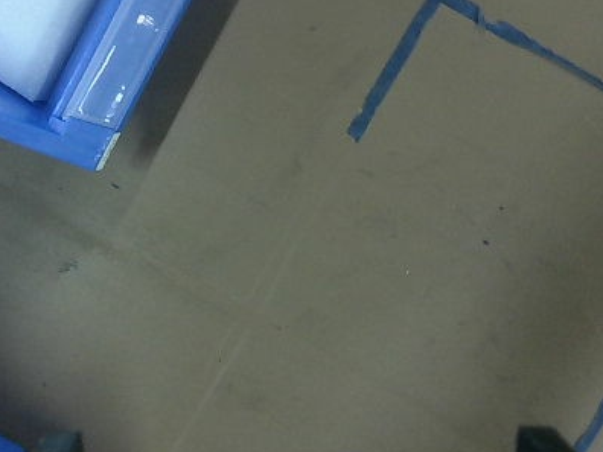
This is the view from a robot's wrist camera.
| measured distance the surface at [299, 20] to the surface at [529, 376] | 0.28 metres |
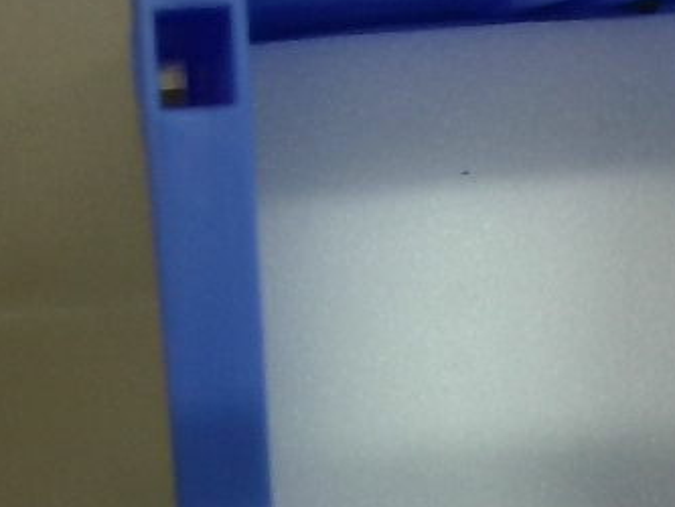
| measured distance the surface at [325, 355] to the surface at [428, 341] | 0.03 metres |
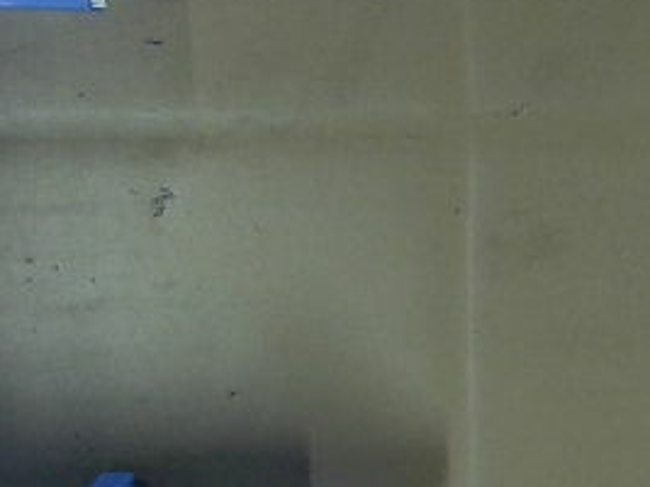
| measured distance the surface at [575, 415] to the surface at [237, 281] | 0.15 metres |
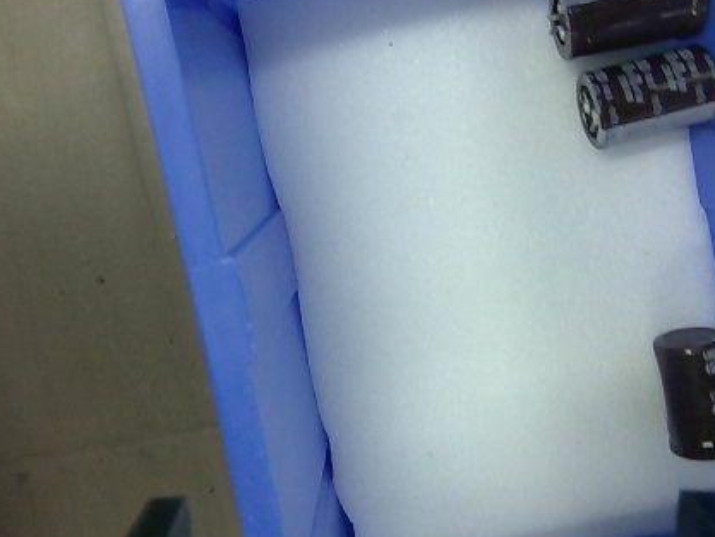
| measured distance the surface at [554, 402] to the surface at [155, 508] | 0.23 metres |
